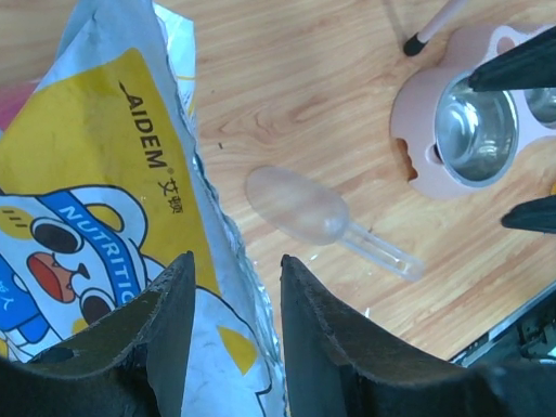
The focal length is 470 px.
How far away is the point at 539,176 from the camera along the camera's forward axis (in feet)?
2.241

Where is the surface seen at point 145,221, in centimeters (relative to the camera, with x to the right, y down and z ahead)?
(-5.8, 0.6, 20.1)

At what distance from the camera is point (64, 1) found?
0.386 metres

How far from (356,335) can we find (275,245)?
0.407 m

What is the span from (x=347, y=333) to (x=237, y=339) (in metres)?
0.120

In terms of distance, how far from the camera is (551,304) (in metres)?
0.699

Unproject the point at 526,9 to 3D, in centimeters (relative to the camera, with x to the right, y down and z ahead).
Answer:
(33.4, -27.0, 65.7)

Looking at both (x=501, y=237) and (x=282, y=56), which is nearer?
(x=282, y=56)

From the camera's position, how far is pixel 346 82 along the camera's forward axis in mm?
525

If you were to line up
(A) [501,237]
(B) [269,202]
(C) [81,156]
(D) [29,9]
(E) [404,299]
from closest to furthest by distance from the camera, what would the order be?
(C) [81,156] < (D) [29,9] < (B) [269,202] < (E) [404,299] < (A) [501,237]

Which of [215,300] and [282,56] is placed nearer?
[215,300]

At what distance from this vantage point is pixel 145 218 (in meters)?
0.200

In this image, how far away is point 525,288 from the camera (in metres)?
0.681

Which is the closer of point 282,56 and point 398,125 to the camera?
point 282,56

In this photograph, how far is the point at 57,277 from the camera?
0.238 metres

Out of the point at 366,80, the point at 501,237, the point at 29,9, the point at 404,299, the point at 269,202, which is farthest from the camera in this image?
the point at 501,237

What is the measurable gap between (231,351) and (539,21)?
2.235 ft

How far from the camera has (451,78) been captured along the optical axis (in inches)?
20.91

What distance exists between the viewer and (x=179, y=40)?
0.217 metres

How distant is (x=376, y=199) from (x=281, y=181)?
12.8cm

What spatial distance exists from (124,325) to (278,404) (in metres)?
0.138

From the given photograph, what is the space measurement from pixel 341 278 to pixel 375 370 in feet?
1.551

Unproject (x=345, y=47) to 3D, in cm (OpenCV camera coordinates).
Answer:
(7.3, -17.8, 52.2)
